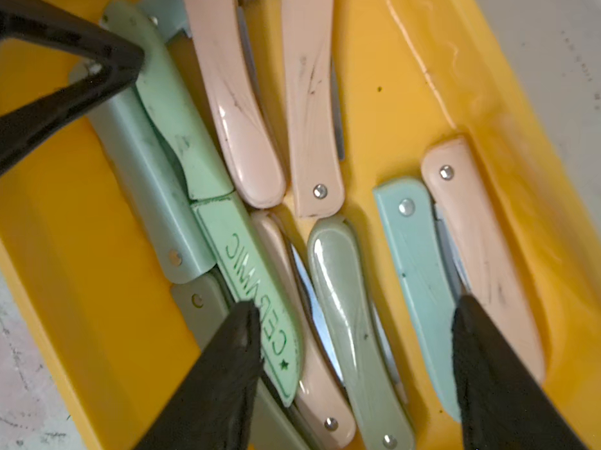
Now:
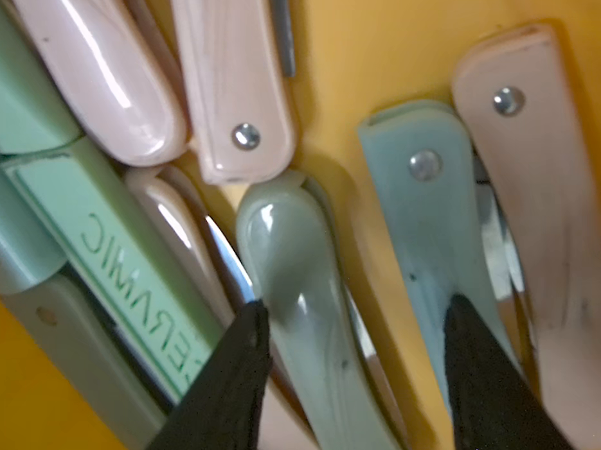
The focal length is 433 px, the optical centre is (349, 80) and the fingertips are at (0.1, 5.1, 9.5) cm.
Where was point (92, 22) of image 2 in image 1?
[250, 133]
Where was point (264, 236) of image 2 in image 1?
[325, 248]
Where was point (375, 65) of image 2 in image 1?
[381, 156]
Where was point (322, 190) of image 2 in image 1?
[354, 224]
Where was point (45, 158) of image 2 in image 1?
[217, 200]
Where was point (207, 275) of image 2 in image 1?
[289, 276]
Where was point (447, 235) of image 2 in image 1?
[420, 248]
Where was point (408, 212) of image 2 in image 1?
[399, 234]
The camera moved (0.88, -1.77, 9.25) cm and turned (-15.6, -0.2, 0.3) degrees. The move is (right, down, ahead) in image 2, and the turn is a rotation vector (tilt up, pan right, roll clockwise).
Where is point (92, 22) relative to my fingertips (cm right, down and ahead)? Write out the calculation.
Same point in image 1: (250, 133)
Lens distortion: small
With the camera's turn undone = (250, 133) rotated by (15.6, 0.2, -0.3) degrees = (251, 15)
Disparity in x = 251 - 92 = 159 px
Pixels from centre = 251 - 349 = -98 px
Depth = (focal length × move right - pixels from centre × move ahead) / disparity = (433 × 0.88 - (-98) × 9.25) / 159 = (381.04 - (-906.5)) / 159 = 1287.54 / 159 = 8.1 cm
Right of the camera = (x - centre x) × depth / focal length = (92 - 349) × 8.1 / 433 = -4.8 cm
Down from the camera = (y - centre y) × depth / focal length = (22 - 80) × 8.1 / 433 = -1.1 cm
Offset = (right, down, depth) - fingertips = (-4.8, -1.1, 8.1) - (0.1, 5.1, 9.5) = (-4.9, -6.2, -1.4) cm
Is that point where the fingertips would close? no
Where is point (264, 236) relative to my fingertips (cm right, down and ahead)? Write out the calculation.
Same point in image 1: (325, 248)
Lens distortion: small
With the camera's turn undone = (325, 248) rotated by (15.6, 0.2, -0.3) degrees = (329, 123)
Disparity in y = 123 - 236 = -113 px
Pixels from centre = 123 - 80 = 43 px
Depth = (focal length × move down - pixels from centre × move ahead) / disparity = (433 × (-1.77) - 43 × 9.25) / (-113) = (-766.41 - 397.75) / (-113) = -1164.16 / (-113) = 10.3 cm
Right of the camera ≈ -2.0 cm
Down from the camera ≈ 3.5 cm
Offset = (right, down, depth) - fingertips = (-2.0, 3.5, 10.3) - (0.1, 5.1, 9.5) = (-2.1, -1.6, 0.8) cm
Is that point where the fingertips would close? maybe
